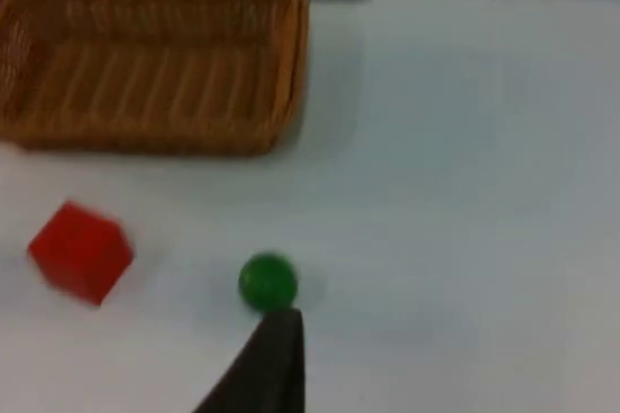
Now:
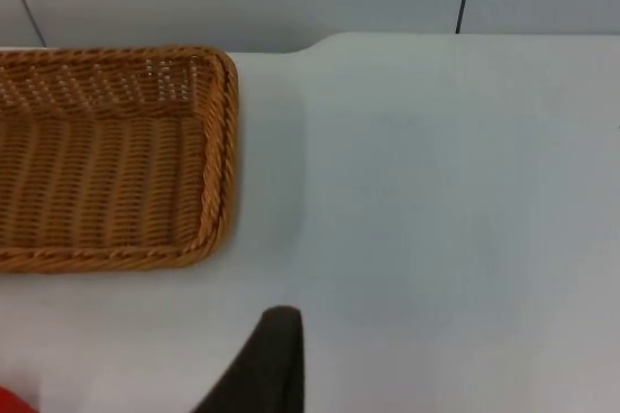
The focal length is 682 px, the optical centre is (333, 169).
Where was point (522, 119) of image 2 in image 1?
[552, 60]
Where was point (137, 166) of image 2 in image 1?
[223, 80]
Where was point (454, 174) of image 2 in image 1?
[488, 98]
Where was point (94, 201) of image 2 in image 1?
[188, 103]
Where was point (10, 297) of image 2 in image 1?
[118, 168]
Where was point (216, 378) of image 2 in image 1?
[280, 232]
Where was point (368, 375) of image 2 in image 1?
[405, 237]
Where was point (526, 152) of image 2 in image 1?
[553, 84]
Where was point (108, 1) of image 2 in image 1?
out of view
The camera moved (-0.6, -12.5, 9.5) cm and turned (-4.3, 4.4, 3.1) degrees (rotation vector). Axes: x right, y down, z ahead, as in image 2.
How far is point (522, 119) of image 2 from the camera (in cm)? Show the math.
Match in image 1: (552, 60)
Lens distortion: small
Without the rotation = (552, 60) rotated by (4.3, -4.4, -3.1) degrees = (491, -1)
Shift in y = -1 - 119 = -120 px
Pixels from centre = -1 - 169 = -170 px
Depth = (focal length * move down - pixels from centre * move ahead) / shift = (682 * (-12.5) - (-170) * 9.5) / (-120) = (-8525 - (-1615)) / (-120) = -6910 / (-120) = 57.6 cm
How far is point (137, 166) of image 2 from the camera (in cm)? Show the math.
Match in image 1: (223, 80)
Lens distortion: small
Without the rotation = (223, 80) rotated by (4.3, -4.4, -3.1) degrees = (161, 33)
Shift in y = 33 - 166 = -133 px
Pixels from centre = 33 - 169 = -136 px
Depth = (focal length * move down - pixels from centre * move ahead) / shift = (682 * (-12.5) - (-136) * 9.5) / (-133) = (-8525 - (-1292)) / (-133) = -7233 / (-133) = 54.4 cm
